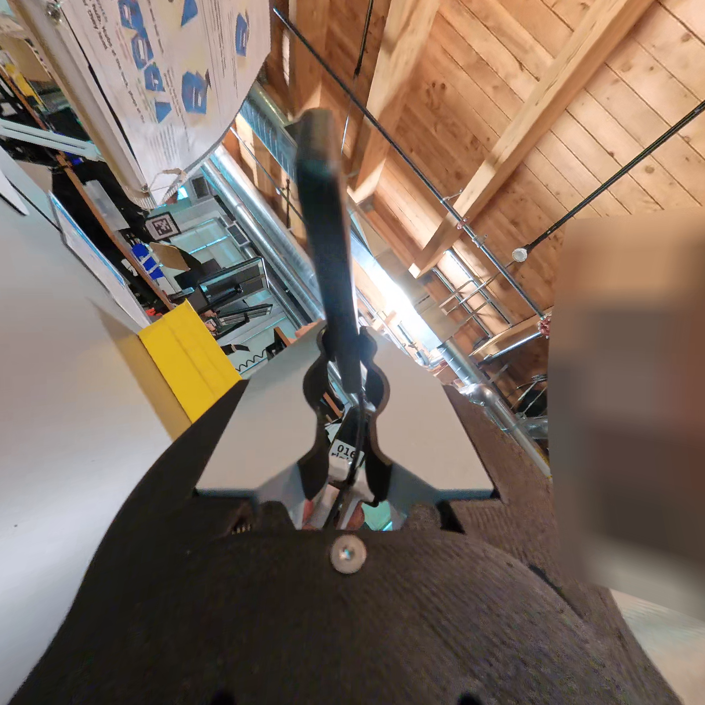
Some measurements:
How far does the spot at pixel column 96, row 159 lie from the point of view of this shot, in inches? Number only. 15.2
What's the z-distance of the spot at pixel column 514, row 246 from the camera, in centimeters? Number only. 273.3
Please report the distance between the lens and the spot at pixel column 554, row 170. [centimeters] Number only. 219.6
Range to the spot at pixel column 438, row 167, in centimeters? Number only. 292.1
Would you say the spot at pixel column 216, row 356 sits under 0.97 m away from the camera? yes
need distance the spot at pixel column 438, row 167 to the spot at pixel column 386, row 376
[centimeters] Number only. 347.0
